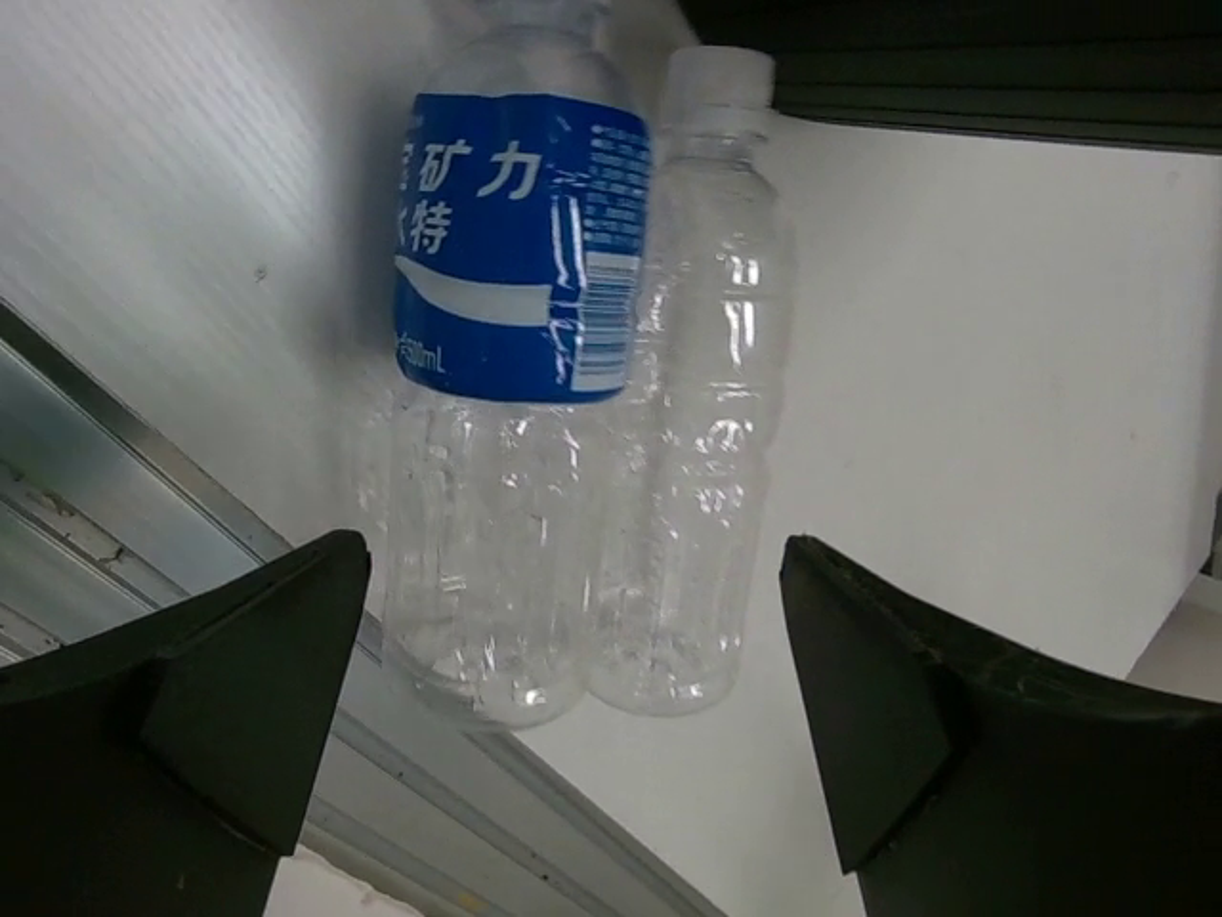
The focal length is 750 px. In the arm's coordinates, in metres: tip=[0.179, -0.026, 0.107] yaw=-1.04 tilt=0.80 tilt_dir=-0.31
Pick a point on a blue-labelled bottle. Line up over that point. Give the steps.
Blue-labelled bottle: pixel (505, 383)
Where the gripper would land: (453, 471)
Gap right in the image ≈ 0.007 m
Gap up in the image ≈ 0.025 m
Image right, in the arm's axes = (cos(yaw), sin(yaw)) = (cos(-1.04), sin(-1.04)) = (0.506, -0.862)
Image up, in the arm's axes = (-sin(yaw), cos(yaw)) = (0.862, 0.506)
Move = gap right × image right + gap up × image up = 0.007 × (0.506, -0.862) + 0.025 × (0.862, 0.506) = (0.025, 0.007) m
New position = tip + move = (0.179, -0.026) + (0.025, 0.007) = (0.204, -0.019) m
Length of the move = √(0.025² + 0.007²) = 0.026 m
Lined up before the move (within 0.02 m)? 0.026 ≥ 0.02, so no
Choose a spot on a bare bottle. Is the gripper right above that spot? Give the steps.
Bare bottle: pixel (697, 440)
Where the gripper would land: (453, 471)
Gap right in the image ≈ 0.081 m
Gap up in the image ≈ -0.009 m (measured in the arm's xy plane; from this camera angle, the point appears above the landing spot)
Image right, in the arm's axes = (cos(yaw), sin(yaw)) = (cos(-1.04), sin(-1.04)) = (0.506, -0.862)
Image up, in the arm's axes = (-sin(yaw), cos(yaw)) = (0.862, 0.506)
Move = gap right × image right + gap up × image up = 0.081 × (0.506, -0.862) + (-0.009) × (0.862, 0.506) = (0.033, -0.074) m
New position = tip + move = (0.179, -0.026) + (0.033, -0.074) = (0.212, -0.100) m
Length of the move = √(0.033² + (-0.074)²) = 0.081 m
Lined up (within 0.02 m)? 0.081 ≥ 0.02, so no
